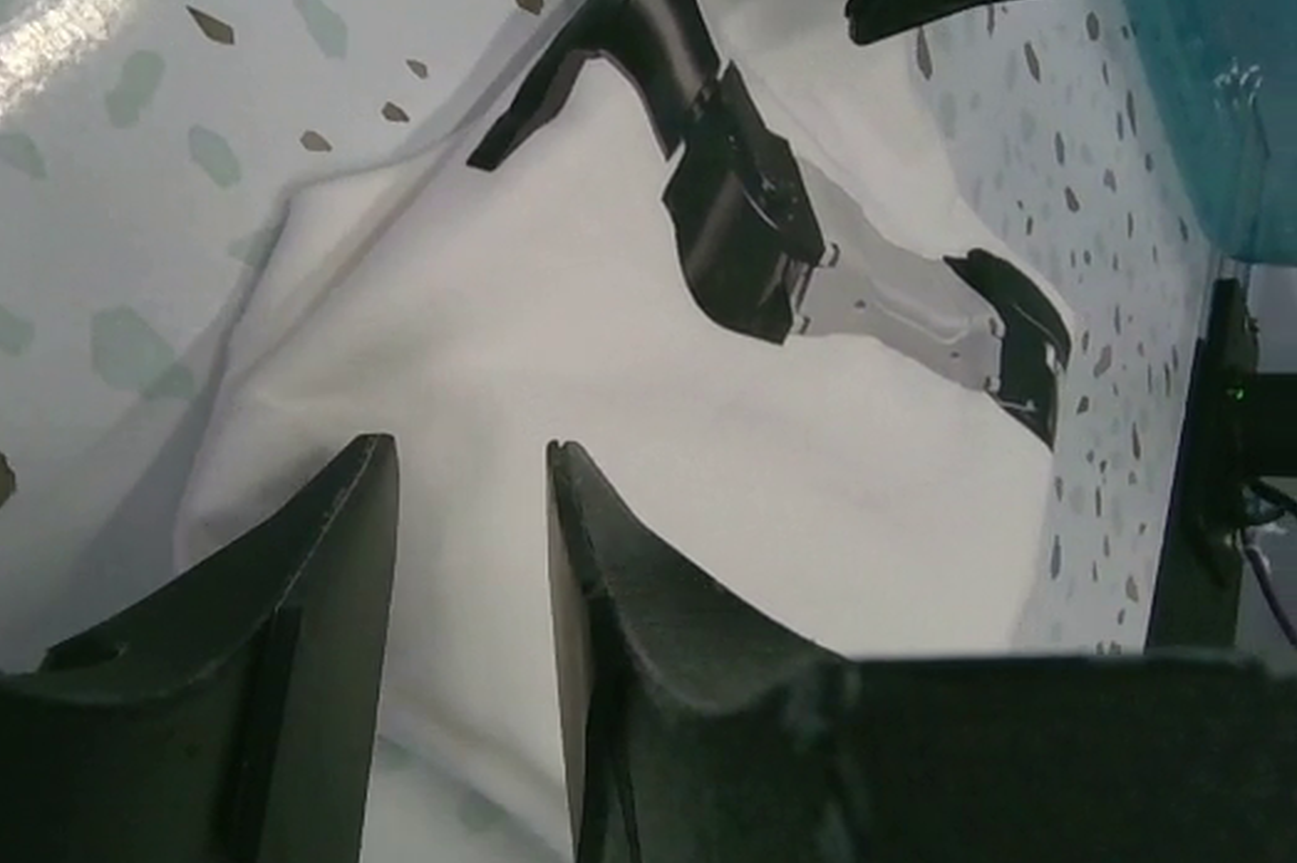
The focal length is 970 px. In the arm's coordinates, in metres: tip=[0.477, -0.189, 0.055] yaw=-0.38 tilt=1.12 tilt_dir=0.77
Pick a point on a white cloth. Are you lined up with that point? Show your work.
White cloth: at (460, 311)
Where the gripper would land, going straight down: (340, 448)
Error right in the image: about 0.014 m
Error up in the image: about 0.025 m
Image right, in the arm's axes = (cos(yaw), sin(yaw)) = (cos(-0.38), sin(-0.38)) = (0.929, -0.371)
Image up, in the arm's axes = (-sin(yaw), cos(yaw)) = (0.371, 0.929)
Move = error right * image right + error up * image up = 0.014 * (0.929, -0.371) + 0.025 * (0.371, 0.929) = (0.022, 0.018) m
Goal = tip + move = (0.477, -0.189) + (0.022, 0.018) = (0.499, -0.171) m
Distance to move = sqrt(0.022^2 + 0.018^2) = 0.028 m
Lined up (within 0.02 m)? 0.028 >= 0.02, so no
